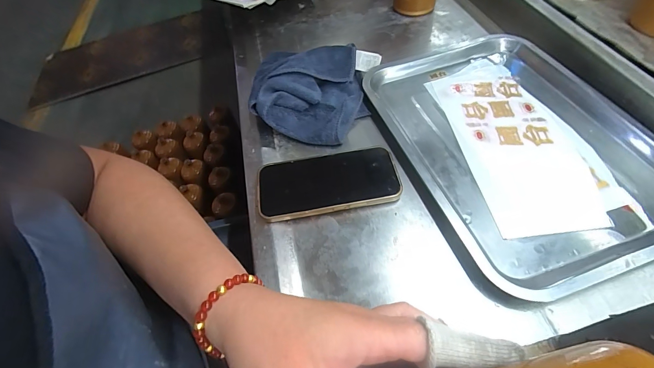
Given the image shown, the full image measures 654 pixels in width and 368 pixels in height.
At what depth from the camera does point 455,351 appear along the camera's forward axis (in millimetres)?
167

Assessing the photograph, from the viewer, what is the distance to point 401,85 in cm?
45.6

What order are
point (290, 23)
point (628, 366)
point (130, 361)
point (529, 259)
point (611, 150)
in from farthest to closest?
point (290, 23) > point (611, 150) > point (529, 259) > point (130, 361) > point (628, 366)

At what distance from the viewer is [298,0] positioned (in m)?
0.675

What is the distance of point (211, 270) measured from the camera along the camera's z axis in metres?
0.203

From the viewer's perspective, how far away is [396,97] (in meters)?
0.438

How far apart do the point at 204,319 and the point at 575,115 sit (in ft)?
1.553

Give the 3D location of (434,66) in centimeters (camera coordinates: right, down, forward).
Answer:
(16.3, -17.7, 47.2)

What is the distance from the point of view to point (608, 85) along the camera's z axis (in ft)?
1.274

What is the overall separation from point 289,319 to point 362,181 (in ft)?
0.669

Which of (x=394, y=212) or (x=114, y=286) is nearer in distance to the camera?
(x=114, y=286)

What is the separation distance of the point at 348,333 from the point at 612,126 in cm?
41.8

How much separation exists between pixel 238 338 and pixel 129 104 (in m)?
2.108

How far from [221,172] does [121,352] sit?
2.774ft

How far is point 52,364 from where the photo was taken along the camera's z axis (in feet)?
0.464

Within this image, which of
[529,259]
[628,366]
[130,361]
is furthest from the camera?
[529,259]

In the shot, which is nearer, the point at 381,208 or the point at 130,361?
the point at 130,361

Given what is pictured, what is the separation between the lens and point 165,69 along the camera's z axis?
6.221 feet

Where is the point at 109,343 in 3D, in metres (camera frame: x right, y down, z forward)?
(-0.121, 0.088, 0.173)

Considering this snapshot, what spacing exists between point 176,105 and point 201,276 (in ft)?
6.407

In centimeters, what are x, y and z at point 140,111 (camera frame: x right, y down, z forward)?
(-111.5, -43.4, 186.8)

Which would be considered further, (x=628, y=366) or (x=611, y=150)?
(x=611, y=150)

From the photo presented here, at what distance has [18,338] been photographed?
0.449 feet
